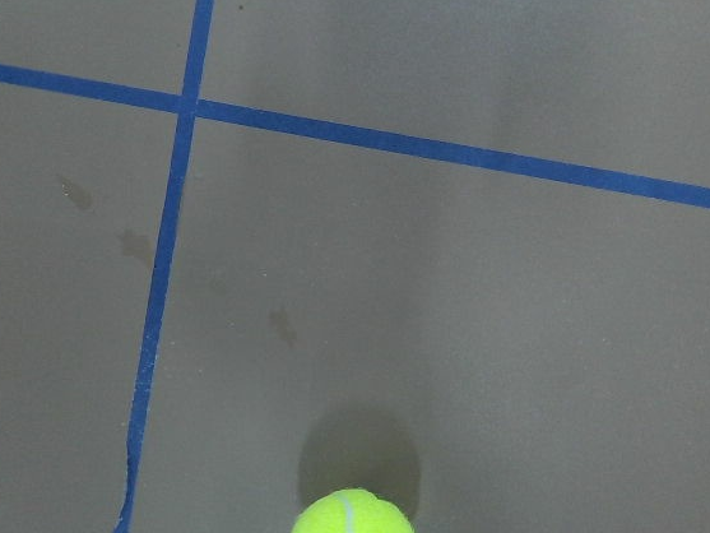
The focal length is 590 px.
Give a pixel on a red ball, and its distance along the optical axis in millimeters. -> can't see any red ball
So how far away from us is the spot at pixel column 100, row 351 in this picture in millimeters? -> 350
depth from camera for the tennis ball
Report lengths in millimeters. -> 291
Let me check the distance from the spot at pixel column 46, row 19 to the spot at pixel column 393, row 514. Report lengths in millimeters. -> 334
